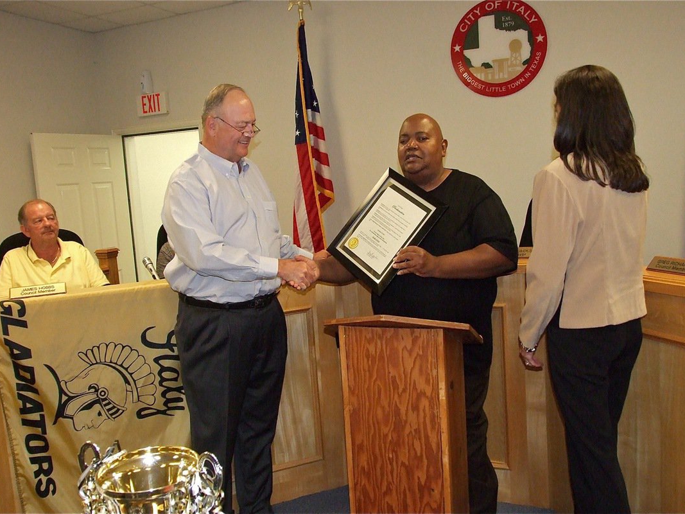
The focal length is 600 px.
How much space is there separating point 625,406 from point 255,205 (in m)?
1.47

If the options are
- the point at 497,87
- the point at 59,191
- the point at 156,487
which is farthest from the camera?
the point at 59,191

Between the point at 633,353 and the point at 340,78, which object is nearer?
the point at 633,353

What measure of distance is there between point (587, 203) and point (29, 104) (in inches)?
198

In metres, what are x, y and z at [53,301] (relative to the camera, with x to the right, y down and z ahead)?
(-1.01, 0.15, 2.12)

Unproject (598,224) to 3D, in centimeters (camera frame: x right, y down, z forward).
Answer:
(71, -9, 164)

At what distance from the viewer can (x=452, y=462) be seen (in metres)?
1.69

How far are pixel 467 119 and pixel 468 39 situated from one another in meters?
0.55

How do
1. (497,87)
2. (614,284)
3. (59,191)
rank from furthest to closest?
(59,191) > (497,87) > (614,284)

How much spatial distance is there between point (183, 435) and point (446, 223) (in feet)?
4.23

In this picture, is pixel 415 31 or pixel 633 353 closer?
pixel 633 353

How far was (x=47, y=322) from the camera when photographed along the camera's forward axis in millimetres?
2116

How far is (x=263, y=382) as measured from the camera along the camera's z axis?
2205mm

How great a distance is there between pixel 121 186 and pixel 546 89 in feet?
13.2

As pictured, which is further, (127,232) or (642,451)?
(127,232)

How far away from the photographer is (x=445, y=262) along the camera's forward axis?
2054 millimetres

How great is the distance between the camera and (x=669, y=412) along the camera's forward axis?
6.06 feet

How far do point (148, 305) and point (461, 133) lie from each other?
283cm

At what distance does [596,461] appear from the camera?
1.76m

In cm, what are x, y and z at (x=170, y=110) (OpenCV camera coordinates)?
(-158, -135, 550)

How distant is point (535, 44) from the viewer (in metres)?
3.96

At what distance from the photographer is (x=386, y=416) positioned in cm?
171

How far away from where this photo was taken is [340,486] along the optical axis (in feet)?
8.67
